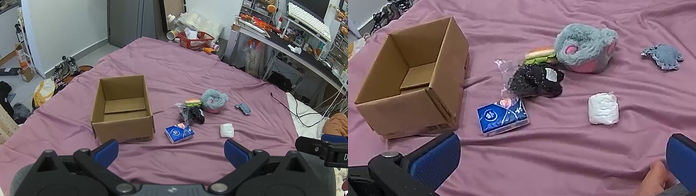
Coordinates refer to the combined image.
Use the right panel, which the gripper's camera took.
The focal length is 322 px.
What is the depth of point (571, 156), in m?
0.423
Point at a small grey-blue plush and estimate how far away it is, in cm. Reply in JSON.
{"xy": [662, 56], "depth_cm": 50.1}
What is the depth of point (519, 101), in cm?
48.6
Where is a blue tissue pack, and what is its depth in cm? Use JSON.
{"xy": [503, 115], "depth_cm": 46.6}
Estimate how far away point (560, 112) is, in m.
0.481
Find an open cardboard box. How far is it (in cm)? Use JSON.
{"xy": [416, 75], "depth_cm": 60.1}
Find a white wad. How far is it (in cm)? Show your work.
Position in the image: (604, 108)
Opposite edges: (603, 92), (603, 125)
Size in the image = 125 - 92 = 33 px
Actual size ≈ 4.6 cm
Depth = focal length × actual size / size in the image = 322 × 4.6 / 33 = 44.9 cm
